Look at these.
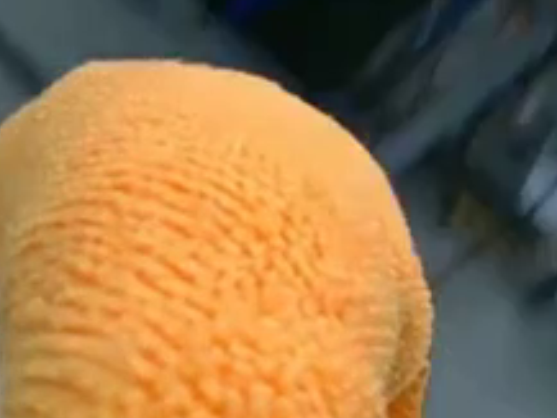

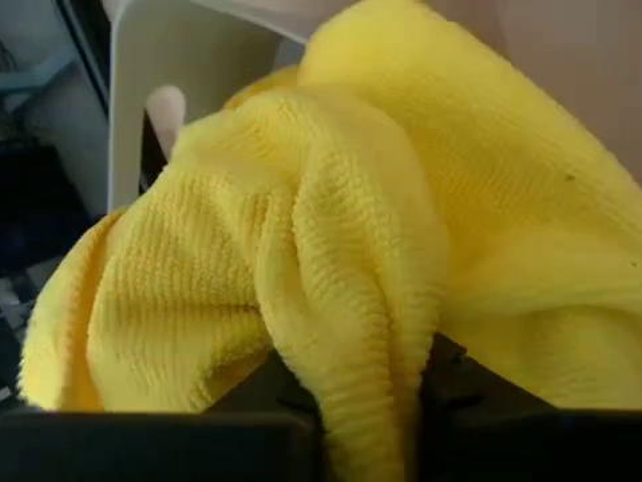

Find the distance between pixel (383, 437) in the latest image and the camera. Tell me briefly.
0.07 m or so.

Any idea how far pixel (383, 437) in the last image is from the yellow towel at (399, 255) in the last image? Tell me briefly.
approx 0.03 m

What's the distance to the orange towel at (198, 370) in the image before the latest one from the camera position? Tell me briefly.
Close to 0.07 m.

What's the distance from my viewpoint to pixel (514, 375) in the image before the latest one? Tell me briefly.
Roughly 2.44 m from the viewpoint.

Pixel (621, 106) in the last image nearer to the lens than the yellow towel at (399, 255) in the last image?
No.

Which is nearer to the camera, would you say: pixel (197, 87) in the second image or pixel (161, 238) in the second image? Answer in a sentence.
That's pixel (161, 238) in the second image.

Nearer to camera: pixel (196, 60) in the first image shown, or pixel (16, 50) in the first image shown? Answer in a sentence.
It's pixel (16, 50) in the first image shown.

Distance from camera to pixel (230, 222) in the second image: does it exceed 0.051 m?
Yes.

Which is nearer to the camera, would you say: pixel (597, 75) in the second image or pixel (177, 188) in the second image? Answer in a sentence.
The nearer one is pixel (177, 188) in the second image.

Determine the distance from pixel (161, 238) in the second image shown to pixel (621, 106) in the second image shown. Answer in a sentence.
I get 0.15 m.

